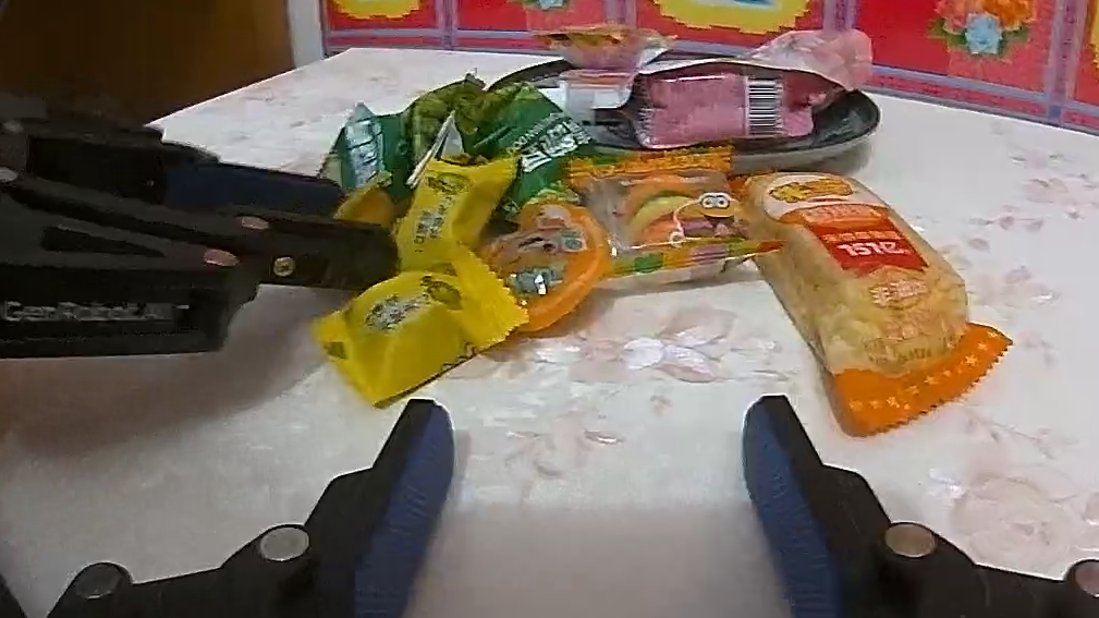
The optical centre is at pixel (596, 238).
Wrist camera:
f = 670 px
Question: so where's the yellow candy pack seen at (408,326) relative to the camera? x, y, z please, in inches, axes x forward, y left, z up.
Answer: (5.6, 1.7, -0.8)

